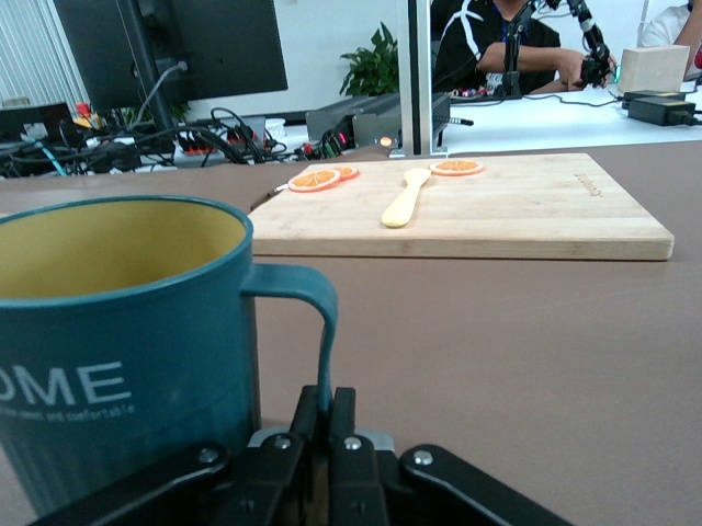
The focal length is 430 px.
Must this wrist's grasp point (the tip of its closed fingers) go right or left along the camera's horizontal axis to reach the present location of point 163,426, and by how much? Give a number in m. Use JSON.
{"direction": "left", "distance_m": 0.036}

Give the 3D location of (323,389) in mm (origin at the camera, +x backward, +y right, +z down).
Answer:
(-139, -10, 40)

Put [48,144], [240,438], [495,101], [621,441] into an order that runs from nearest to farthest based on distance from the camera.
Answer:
[240,438] → [621,441] → [48,144] → [495,101]

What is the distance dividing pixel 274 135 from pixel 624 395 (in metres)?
0.865

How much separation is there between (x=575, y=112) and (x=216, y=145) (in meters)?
0.693

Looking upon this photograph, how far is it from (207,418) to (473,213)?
28.0 cm

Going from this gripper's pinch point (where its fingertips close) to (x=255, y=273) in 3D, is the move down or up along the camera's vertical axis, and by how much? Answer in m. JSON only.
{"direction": "up", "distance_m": 0.061}

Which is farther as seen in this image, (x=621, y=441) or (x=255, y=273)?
(x=621, y=441)

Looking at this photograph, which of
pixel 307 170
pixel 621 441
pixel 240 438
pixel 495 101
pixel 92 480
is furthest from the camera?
pixel 495 101

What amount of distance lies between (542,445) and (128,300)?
155 mm

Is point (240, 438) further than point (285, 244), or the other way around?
point (285, 244)

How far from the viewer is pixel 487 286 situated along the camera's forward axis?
273 millimetres

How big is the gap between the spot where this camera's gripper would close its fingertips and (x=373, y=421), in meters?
0.027

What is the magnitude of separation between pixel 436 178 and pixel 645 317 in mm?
255

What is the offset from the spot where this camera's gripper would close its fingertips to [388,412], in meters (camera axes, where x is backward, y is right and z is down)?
(-0.022, 0.025, 0.001)

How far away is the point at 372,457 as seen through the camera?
11.5 cm

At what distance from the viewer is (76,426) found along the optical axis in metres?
0.097

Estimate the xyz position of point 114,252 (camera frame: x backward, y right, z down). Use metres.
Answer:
(-0.150, -0.085, -0.005)

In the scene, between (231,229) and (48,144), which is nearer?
(231,229)

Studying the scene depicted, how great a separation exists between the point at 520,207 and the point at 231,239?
0.902ft

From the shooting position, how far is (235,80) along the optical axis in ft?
2.898

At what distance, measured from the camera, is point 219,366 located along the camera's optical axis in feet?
0.364

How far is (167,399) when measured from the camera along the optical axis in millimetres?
102

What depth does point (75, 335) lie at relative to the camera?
0.285ft

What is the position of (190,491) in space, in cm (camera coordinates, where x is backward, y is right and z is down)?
(-10.3, -4.0, 5.4)

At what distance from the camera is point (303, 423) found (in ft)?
0.442

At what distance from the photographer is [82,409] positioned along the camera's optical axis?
0.312 ft
